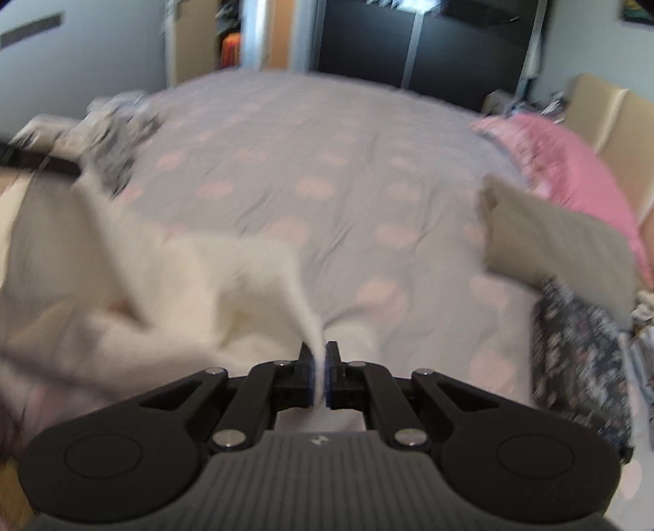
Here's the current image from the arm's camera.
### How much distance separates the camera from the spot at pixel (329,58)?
219.2 cm.

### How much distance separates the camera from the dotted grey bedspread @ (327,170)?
64.0 cm.

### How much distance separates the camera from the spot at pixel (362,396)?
8.6 cm.

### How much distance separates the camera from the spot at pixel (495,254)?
45.9 cm.

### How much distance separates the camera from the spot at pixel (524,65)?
170.3 cm.

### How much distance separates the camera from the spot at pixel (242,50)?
320.5 cm.

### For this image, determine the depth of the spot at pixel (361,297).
40.3 cm.

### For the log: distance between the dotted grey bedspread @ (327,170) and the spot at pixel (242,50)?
381.5 cm.

